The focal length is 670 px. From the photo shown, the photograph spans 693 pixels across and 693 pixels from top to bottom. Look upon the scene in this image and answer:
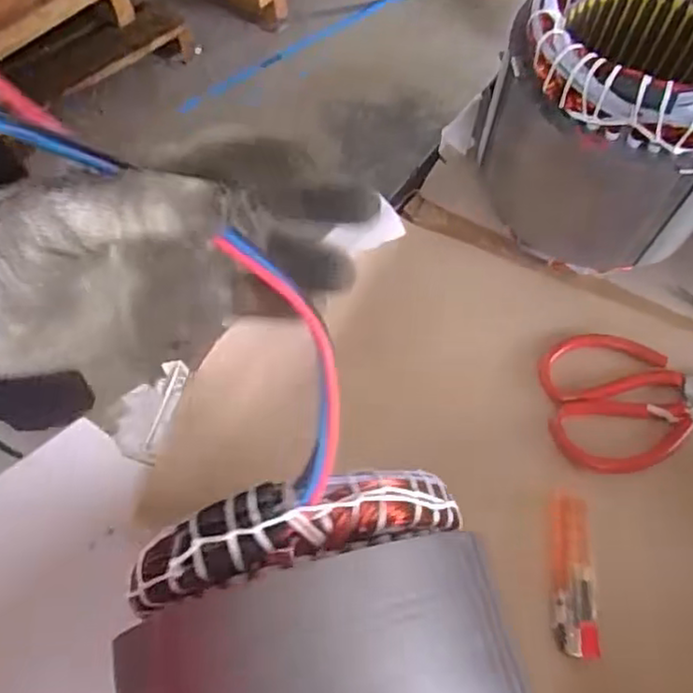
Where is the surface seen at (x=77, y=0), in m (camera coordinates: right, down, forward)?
(-0.549, -0.709, 1.365)

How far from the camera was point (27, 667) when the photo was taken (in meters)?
0.378

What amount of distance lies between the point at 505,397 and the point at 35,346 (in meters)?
0.275

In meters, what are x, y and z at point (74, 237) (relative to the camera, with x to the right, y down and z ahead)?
(-0.081, -0.033, 0.205)

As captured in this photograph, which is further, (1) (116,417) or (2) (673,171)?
(1) (116,417)

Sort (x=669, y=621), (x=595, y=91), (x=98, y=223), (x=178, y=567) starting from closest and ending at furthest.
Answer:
(x=98, y=223), (x=178, y=567), (x=595, y=91), (x=669, y=621)

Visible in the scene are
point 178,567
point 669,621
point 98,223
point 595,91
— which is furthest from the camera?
point 669,621

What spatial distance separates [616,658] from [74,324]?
1.050 feet

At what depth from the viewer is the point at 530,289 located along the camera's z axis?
44.8 centimetres

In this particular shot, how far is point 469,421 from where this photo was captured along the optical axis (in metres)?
0.416

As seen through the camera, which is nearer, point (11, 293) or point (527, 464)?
point (11, 293)

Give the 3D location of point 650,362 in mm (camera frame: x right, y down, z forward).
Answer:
(194, 10, 421)

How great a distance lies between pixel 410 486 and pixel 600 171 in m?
0.214

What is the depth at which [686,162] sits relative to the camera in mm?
337

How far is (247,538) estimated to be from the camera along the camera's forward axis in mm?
244

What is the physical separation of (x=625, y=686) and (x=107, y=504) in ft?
0.953

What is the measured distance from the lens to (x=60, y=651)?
0.385 meters

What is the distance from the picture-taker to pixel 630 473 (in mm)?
397

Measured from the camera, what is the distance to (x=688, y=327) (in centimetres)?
43.6

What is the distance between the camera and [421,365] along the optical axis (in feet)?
1.406

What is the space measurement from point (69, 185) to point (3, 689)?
297 millimetres

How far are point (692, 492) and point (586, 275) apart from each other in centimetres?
15.3

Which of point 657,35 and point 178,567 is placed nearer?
point 178,567
